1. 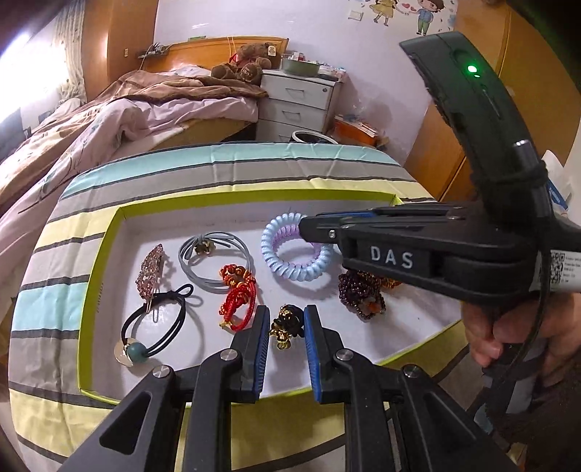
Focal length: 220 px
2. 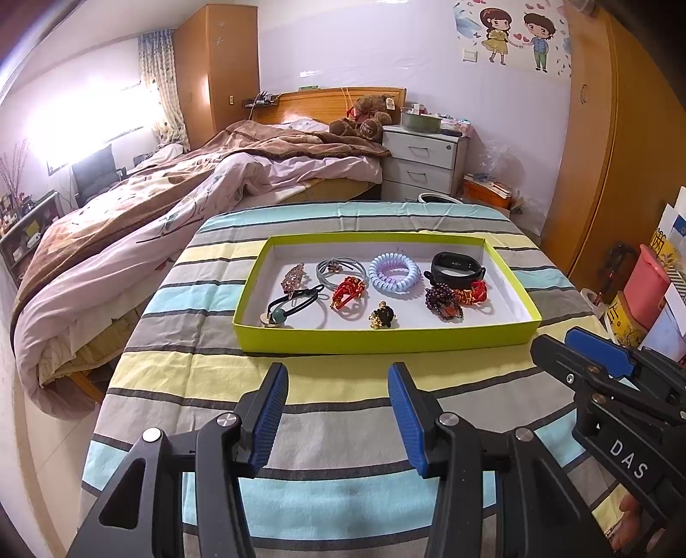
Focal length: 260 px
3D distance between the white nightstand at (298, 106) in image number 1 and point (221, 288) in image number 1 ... 1179 millimetres
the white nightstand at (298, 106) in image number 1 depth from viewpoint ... 1001 millimetres
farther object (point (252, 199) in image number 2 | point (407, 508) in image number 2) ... point (252, 199) in image number 2
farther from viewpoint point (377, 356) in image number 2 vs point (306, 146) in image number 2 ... point (306, 146) in image number 2
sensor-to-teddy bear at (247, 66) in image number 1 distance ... 863 millimetres
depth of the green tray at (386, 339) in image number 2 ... 201 millimetres
